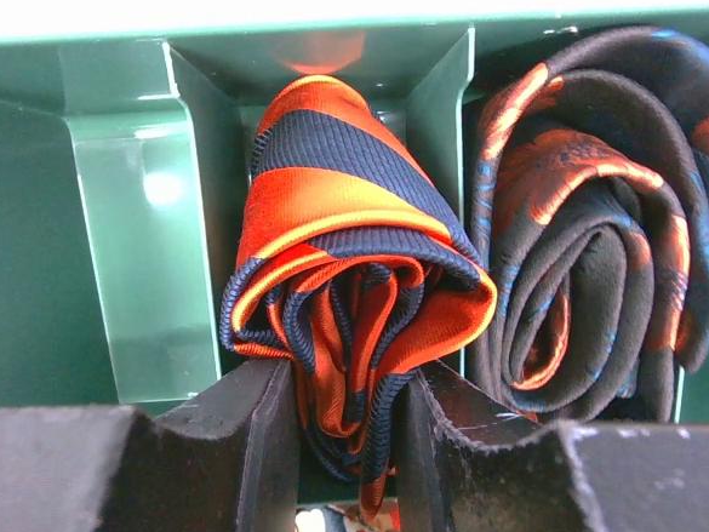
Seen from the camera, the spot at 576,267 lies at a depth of 0.123 metres.
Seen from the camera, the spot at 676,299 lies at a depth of 0.112 metres.
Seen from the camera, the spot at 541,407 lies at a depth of 0.138 metres.
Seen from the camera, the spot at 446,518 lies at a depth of 0.060 metres.
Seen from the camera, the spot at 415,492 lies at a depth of 0.075 metres.
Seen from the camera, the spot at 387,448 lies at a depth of 0.107 metres.
